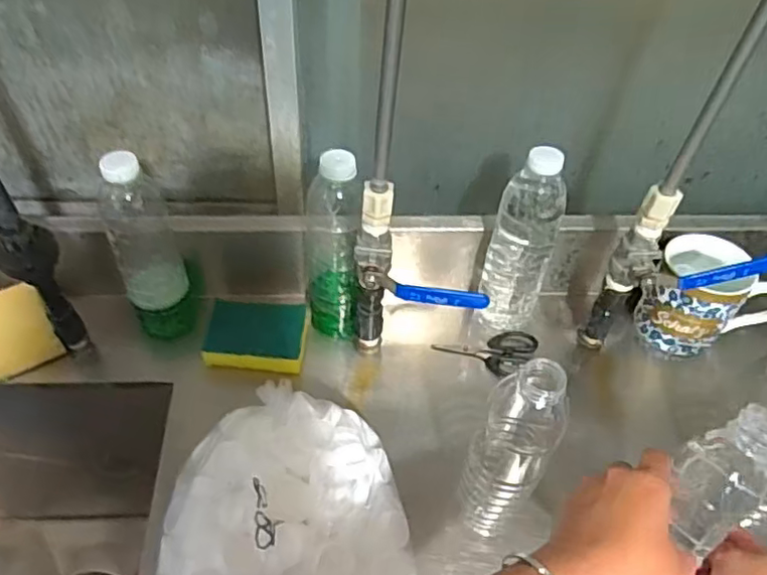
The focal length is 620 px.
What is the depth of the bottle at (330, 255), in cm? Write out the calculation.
Edges: (332, 149), (332, 338)
True size: about 18.8 cm
Apparent size = 338 - 149 = 189 px
Distance = focal length * true size / apparent size = 620 * 18.8 / 189 = 61.7 cm
